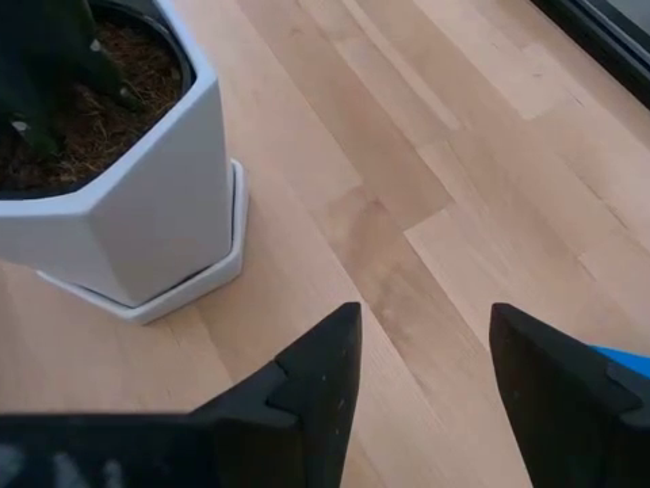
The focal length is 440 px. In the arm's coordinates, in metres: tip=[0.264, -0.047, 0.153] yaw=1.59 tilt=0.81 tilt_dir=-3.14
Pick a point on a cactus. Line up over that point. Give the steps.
Cactus: at (31, 52)
Going straight down, the gripper lands at: (402, 395)
Offset right in the image ≈ -0.135 m
Offset up in the image ≈ 0.094 m
Image right, in the arm's axes = (cos(yaw), sin(yaw)) = (cos(1.59), sin(1.59)) = (-0.019, 1.000)
Image up, in the arm's axes = (-sin(yaw), cos(yaw)) = (-1.000, -0.019)
Move = offset right · image right + offset up · image up = -0.135 · (-0.019, 1.000) + 0.094 · (-1.000, -0.019) = (-0.091, -0.137) m
Goal = tip + move = (0.264, -0.047) + (-0.091, -0.137) = (0.173, -0.184) m
Distance to move = √((-0.091)² + (-0.137)²) = 0.164 m
Lined up before the move (within 0.02 m)? 0.164 ≥ 0.02, so no
